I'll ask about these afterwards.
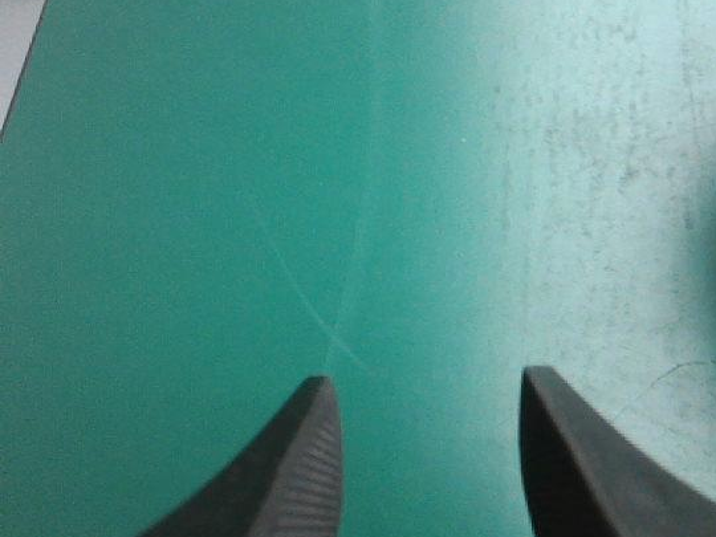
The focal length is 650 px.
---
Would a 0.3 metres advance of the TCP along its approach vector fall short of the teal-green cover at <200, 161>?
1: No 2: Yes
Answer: 1
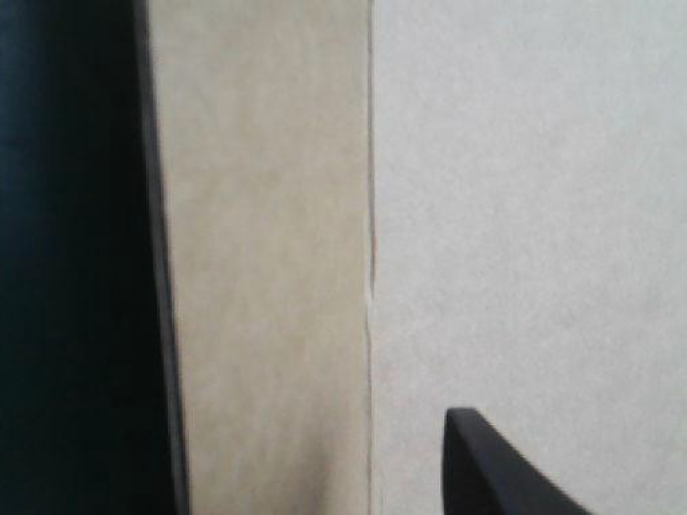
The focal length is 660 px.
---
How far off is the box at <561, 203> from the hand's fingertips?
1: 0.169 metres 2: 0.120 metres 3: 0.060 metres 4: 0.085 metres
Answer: 2
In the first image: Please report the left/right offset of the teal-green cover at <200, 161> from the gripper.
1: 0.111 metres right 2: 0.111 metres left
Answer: 2
